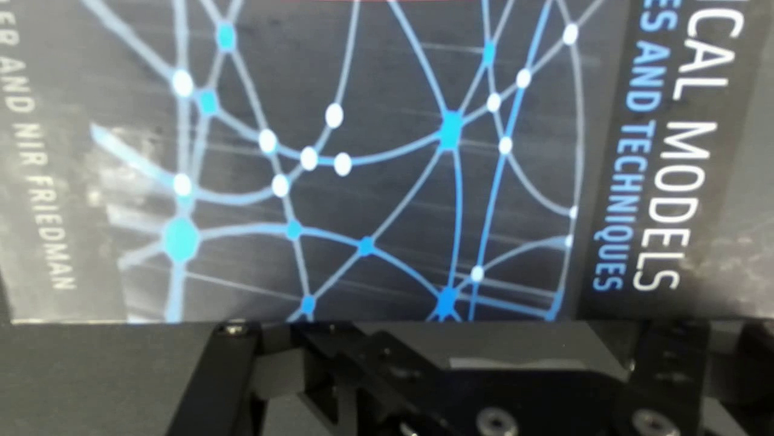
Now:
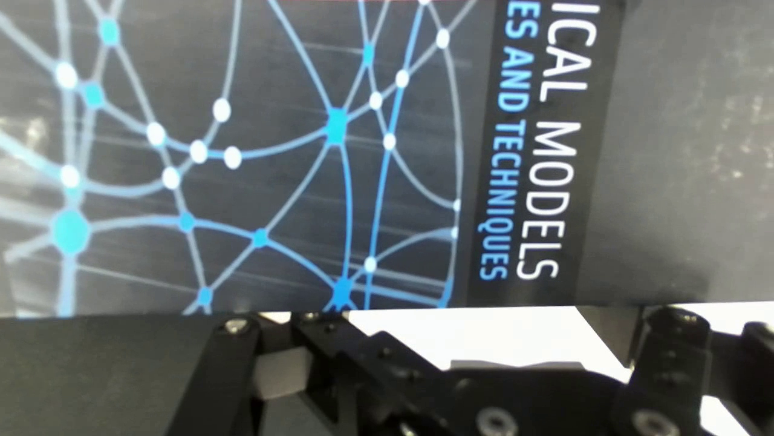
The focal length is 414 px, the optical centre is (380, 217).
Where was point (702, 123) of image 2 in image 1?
out of view
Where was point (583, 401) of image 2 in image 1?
on the gripper
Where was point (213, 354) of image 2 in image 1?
on the gripper
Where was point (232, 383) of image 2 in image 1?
on the gripper
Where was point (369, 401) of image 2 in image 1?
on the gripper
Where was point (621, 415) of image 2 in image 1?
on the gripper
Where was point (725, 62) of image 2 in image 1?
out of view
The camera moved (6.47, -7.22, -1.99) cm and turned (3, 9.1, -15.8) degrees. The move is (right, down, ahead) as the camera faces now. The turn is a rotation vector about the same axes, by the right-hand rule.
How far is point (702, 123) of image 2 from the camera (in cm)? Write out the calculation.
Match in image 1: out of view, so can't triangulate
Depth ≈ 9.7 cm
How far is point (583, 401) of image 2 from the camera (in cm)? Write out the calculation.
Match in image 1: it moves with the camera, so can't triangulate
Depth ≈ 7.9 cm
